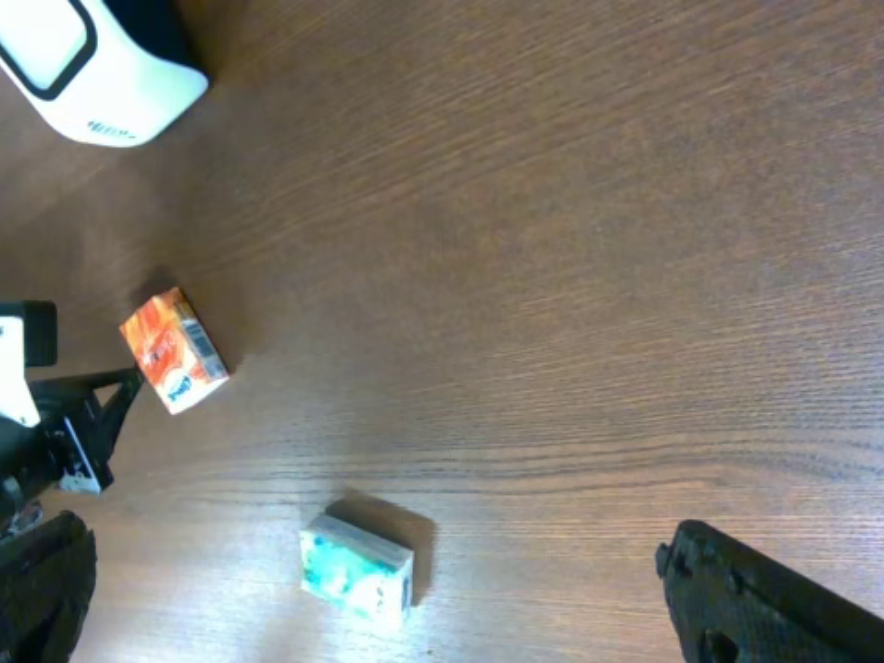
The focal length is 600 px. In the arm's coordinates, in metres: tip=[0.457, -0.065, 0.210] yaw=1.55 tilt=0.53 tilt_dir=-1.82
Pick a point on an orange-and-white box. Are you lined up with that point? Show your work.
Orange-and-white box: pixel (181, 361)
Where the gripper would land: (614, 283)
Gap right in the image ≈ -0.265 m
Gap up in the image ≈ -0.084 m
Image right, in the arm's axes = (cos(yaw), sin(yaw)) = (cos(1.55), sin(1.55)) = (0.021, 1.000)
Image up, in the arm's axes = (-sin(yaw), cos(yaw)) = (-1.000, 0.021)
Move = gap right × image right + gap up × image up = -0.265 × (0.021, 1.000) + (-0.084) × (-1.000, 0.021) = (0.078, -0.267) m
Goal = tip + move = (0.457, -0.065) + (0.078, -0.267) = (0.535, -0.332) m
Length of the move = √(0.078² + (-0.267)²) = 0.278 m
Lined up (within 0.02 m)? 0.278 ≥ 0.02, so no
